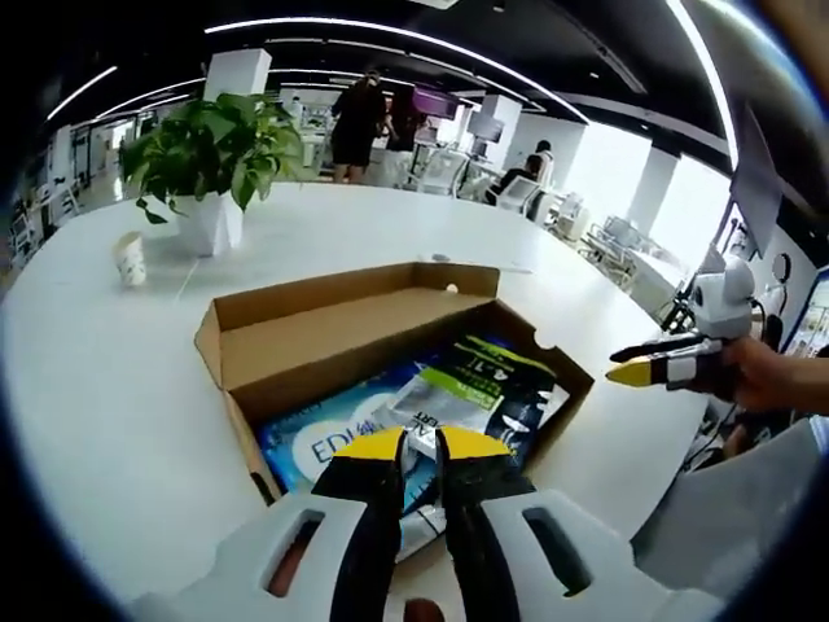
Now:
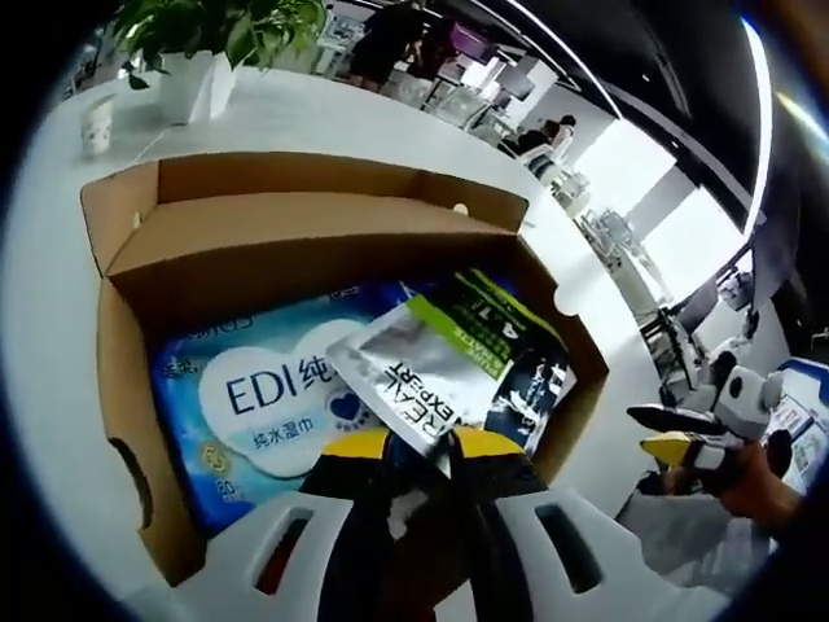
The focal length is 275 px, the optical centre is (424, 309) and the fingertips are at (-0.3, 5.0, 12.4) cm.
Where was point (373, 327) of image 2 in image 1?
[400, 394]
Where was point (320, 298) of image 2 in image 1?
[362, 383]
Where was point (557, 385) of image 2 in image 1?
[543, 403]
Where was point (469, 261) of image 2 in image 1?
[463, 330]
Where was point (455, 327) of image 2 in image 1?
[456, 382]
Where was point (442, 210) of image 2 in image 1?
[437, 294]
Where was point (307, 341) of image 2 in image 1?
[359, 411]
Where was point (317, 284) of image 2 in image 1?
[358, 373]
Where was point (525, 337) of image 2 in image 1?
[512, 376]
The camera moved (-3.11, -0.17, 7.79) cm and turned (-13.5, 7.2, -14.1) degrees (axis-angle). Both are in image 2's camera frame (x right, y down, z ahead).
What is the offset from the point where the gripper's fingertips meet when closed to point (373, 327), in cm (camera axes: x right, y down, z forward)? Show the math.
Match in image 1: (400, 394)
Lens distortion: too large to triangulate
Depth by eye ~ 14.9 cm
Right of the camera = (x - centre x) * depth / focal length = (373 - 424) * 14.9 / 275 = -2.8 cm
Down from the camera = (y - centre y) * depth / focal length = (327 - 309) * 14.9 / 275 = 1.0 cm
Offset = (right, down, depth) - fingertips = (-2.8, 1.0, 14.9) - (-0.3, 5.0, 12.4) = (-2.5, -4.0, 2.5) cm
Would the fingertips close on that exact spot? no
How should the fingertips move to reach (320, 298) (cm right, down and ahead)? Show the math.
Match in image 1: (362, 383)
Lens distortion: small
With the camera's turn undone = (362, 383) rotated by (13.5, -7.2, 14.1) degrees = (318, 297)
Parallax in x = 318 - 320 = -2 px, too small to triangulate
Depth by eye ~ 15.2 cm
Right of the camera ~ -6.1 cm
Down from the camera ~ -0.6 cm
Offset = (right, down, depth) - fingertips = (-6.1, -0.6, 15.2) - (-0.3, 5.0, 12.4) = (-5.8, -5.6, 2.8) cm
Would the fingertips close on that exact spot? no
